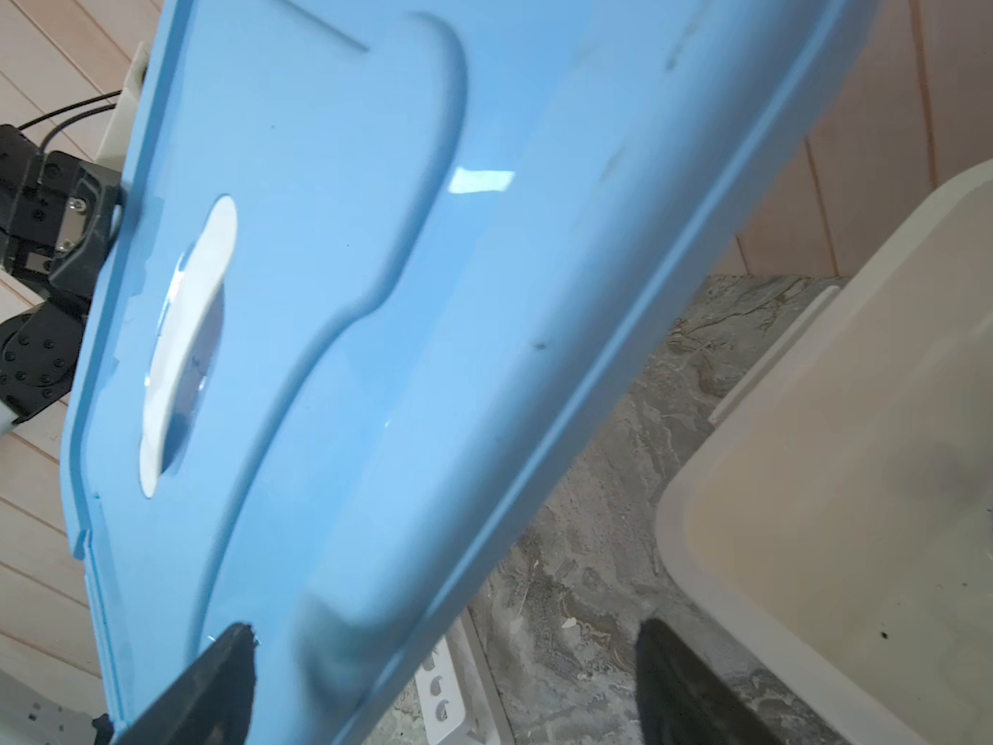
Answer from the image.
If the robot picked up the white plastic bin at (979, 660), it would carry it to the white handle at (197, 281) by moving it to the left in the frame.
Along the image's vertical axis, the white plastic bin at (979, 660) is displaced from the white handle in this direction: down.
